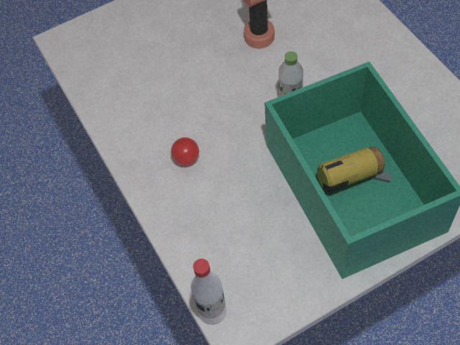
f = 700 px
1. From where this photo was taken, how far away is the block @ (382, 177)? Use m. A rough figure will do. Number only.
1.6
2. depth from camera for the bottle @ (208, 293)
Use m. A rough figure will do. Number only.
1.3
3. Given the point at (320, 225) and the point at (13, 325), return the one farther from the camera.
point at (13, 325)
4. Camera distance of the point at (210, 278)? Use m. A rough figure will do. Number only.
1.3
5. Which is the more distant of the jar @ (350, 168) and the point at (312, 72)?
point at (312, 72)
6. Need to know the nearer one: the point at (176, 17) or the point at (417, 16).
point at (176, 17)
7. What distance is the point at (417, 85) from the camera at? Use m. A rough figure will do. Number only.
1.7
